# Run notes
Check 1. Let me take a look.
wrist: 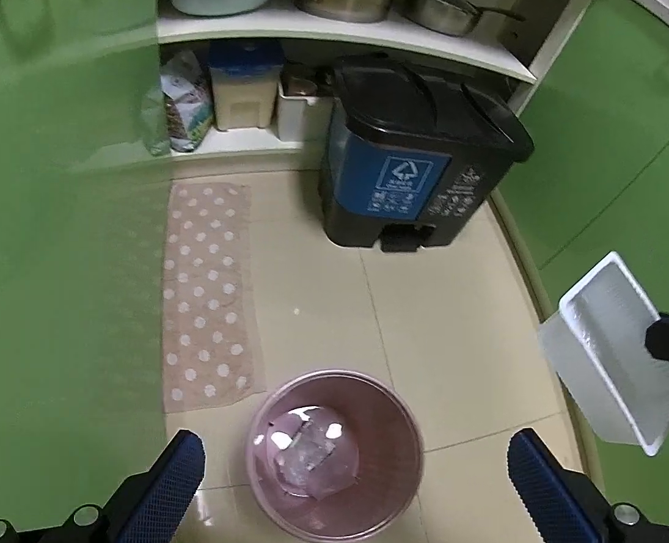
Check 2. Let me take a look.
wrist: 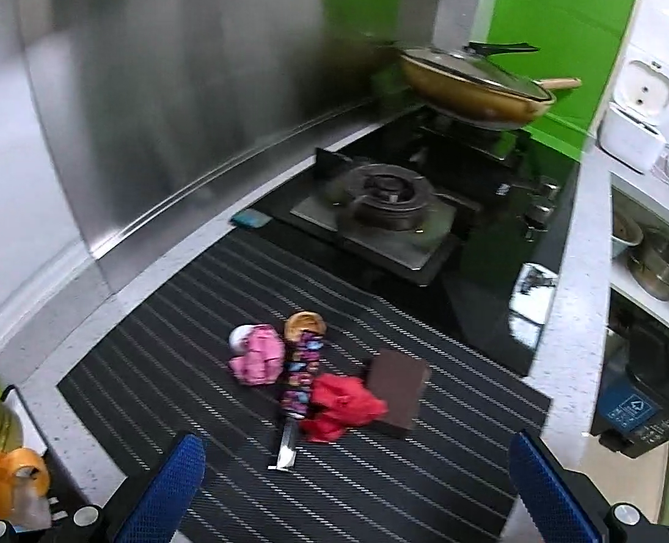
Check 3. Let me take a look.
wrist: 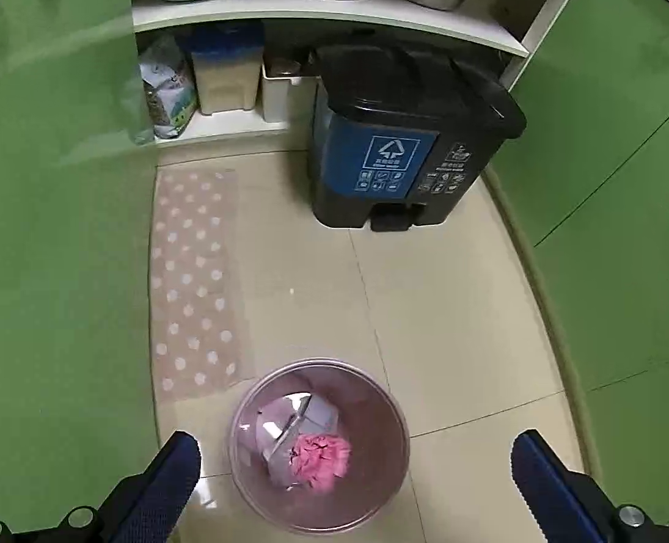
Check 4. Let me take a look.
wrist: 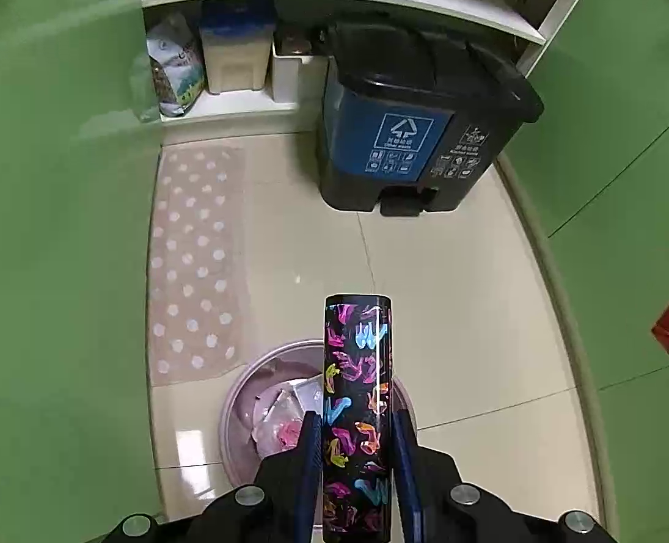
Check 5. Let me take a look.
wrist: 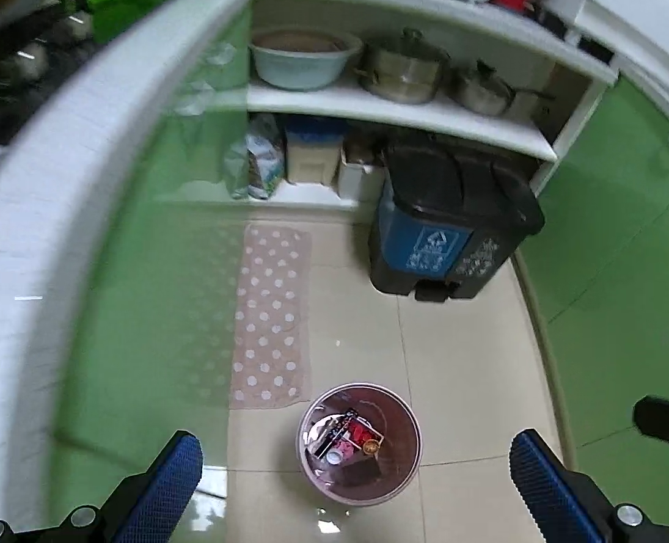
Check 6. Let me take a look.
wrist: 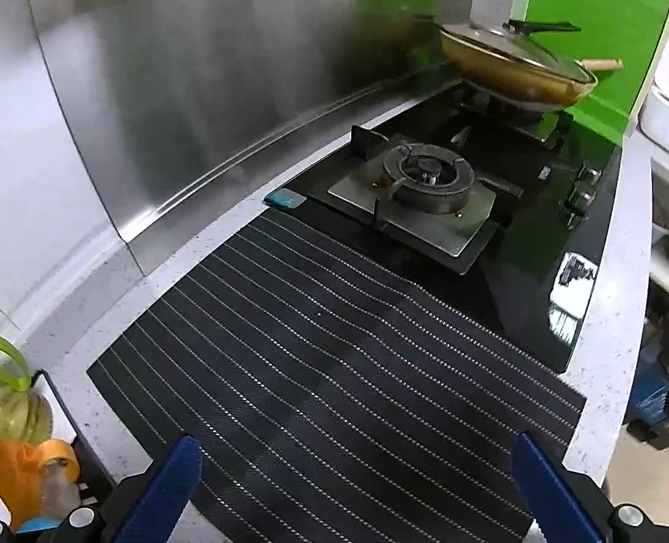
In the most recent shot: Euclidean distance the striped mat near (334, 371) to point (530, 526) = 0.228 metres
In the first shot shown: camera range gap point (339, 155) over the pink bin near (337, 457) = 0.198 metres
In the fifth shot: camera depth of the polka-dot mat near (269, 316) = 1.009 metres
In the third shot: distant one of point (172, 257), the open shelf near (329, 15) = point (172, 257)
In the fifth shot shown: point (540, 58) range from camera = 0.946 metres
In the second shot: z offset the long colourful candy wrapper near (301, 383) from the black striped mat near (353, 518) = 0.055 metres
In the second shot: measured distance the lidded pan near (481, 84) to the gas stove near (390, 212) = 0.319 metres
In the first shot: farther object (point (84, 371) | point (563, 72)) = point (563, 72)
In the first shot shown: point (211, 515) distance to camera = 0.547 metres
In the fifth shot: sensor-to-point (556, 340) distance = 0.972 metres
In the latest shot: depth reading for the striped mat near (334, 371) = 0.332 metres
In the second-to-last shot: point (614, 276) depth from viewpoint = 0.749 metres
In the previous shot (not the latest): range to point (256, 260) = 1.113 metres
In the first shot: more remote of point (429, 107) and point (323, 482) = point (429, 107)
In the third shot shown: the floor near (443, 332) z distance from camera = 0.806 metres
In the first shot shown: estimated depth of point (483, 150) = 0.652 metres
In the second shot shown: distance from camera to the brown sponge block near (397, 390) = 0.306 metres
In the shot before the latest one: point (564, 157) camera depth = 0.961 metres
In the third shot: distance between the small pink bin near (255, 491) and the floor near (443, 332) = 0.556 metres
